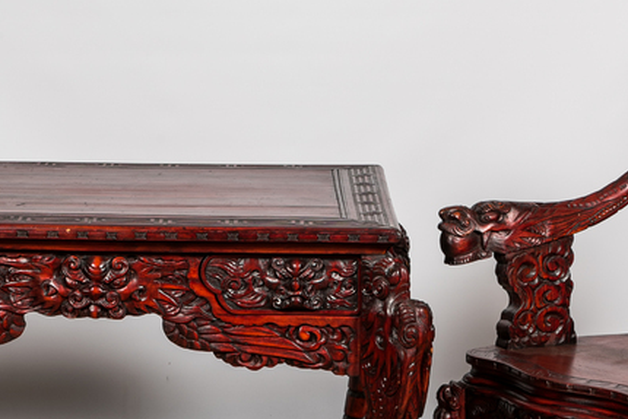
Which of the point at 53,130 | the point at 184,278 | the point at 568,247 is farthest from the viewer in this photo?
the point at 53,130

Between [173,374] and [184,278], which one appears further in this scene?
[173,374]

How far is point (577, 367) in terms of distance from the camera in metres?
2.85

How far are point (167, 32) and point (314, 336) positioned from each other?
1.52 m

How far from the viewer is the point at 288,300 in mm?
2569

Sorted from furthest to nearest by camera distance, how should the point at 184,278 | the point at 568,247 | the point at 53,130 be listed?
the point at 53,130
the point at 568,247
the point at 184,278

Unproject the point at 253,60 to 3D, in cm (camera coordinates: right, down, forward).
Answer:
(-17, -41, 388)

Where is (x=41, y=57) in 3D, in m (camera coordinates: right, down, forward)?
(-0.75, -0.42, 3.84)

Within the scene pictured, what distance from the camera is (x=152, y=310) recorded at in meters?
2.59

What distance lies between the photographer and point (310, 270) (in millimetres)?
2554

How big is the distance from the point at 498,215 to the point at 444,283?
108cm

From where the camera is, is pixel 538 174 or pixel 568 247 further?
pixel 538 174

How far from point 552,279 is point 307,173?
589mm

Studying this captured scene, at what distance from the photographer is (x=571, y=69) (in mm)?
3911

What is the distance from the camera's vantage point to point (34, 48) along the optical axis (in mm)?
3832

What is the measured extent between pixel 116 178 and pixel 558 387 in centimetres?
103

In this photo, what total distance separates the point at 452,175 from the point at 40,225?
66.5 inches

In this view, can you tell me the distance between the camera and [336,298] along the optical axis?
101 inches

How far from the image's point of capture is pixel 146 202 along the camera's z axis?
8.95ft

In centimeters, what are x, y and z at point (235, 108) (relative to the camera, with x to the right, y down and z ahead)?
(-22, -28, 389)

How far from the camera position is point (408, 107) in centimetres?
391

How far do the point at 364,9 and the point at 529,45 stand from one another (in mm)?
472

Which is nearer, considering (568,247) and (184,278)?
(184,278)
